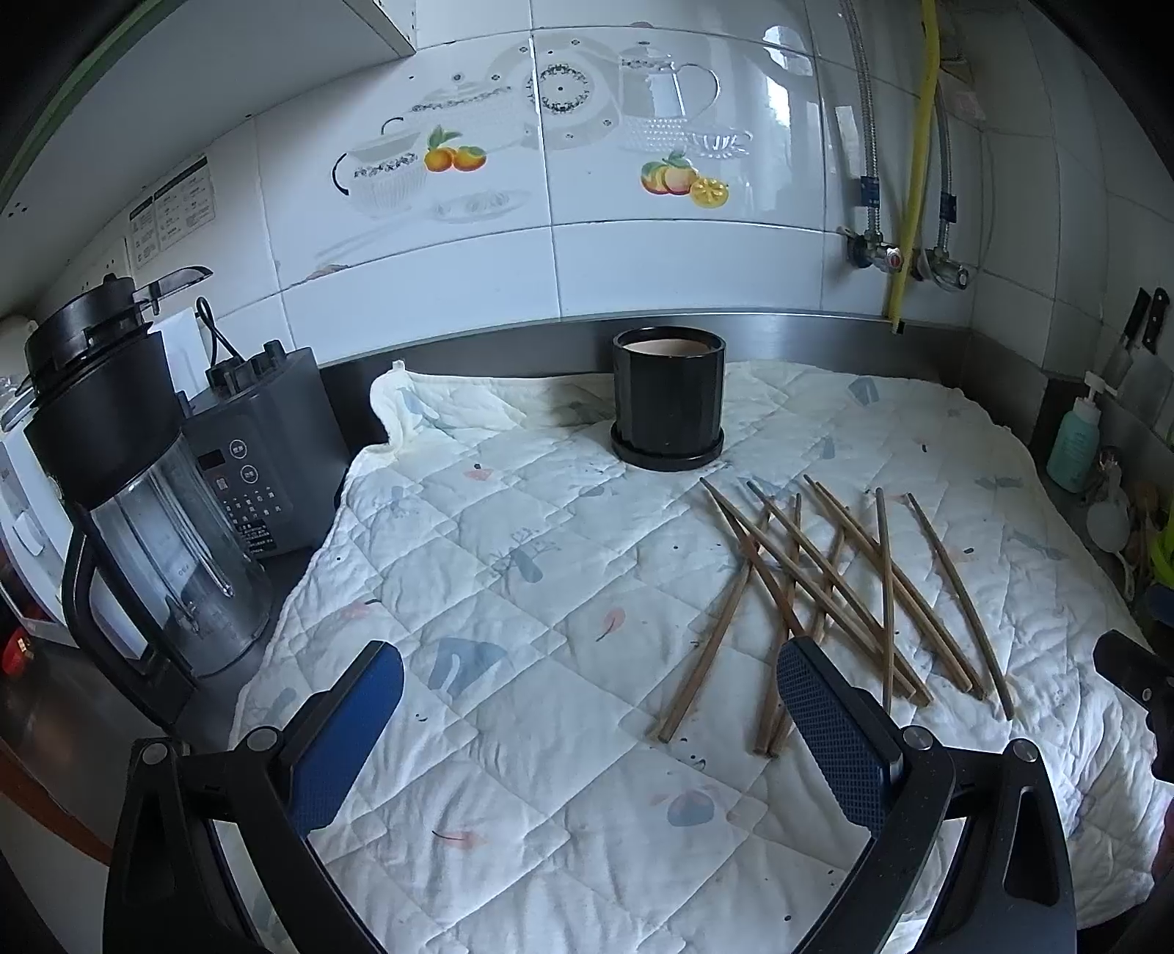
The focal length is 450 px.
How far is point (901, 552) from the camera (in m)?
0.299
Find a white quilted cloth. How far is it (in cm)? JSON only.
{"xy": [544, 584], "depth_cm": 31.0}
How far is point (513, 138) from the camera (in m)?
0.347
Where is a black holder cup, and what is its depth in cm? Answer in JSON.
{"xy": [666, 369], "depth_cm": 36.1}
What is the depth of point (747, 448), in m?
0.438
